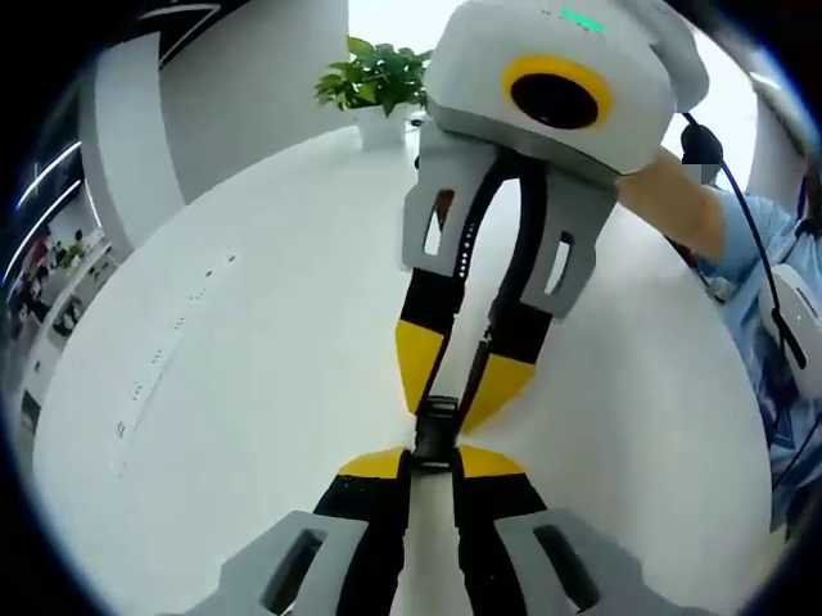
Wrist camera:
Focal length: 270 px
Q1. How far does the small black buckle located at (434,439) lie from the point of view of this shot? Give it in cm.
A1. 12.0 centimeters

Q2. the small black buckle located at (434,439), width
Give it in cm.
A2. 1.9 centimeters

